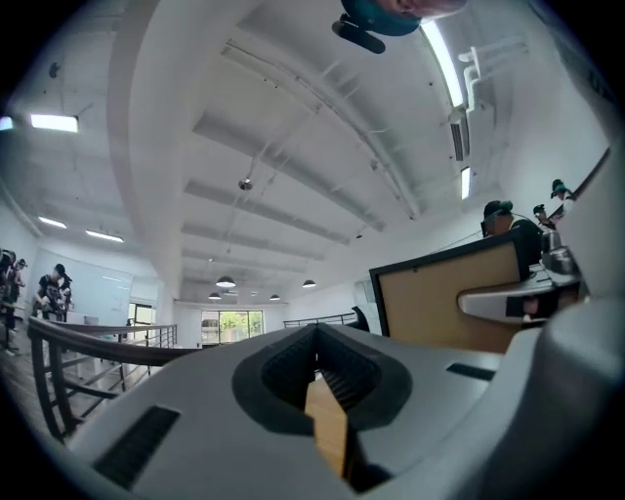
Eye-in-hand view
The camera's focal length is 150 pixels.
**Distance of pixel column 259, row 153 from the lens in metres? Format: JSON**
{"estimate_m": 1.81}

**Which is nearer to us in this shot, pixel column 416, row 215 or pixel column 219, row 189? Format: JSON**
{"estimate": "pixel column 219, row 189"}

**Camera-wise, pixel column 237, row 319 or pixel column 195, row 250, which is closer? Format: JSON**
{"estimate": "pixel column 195, row 250"}

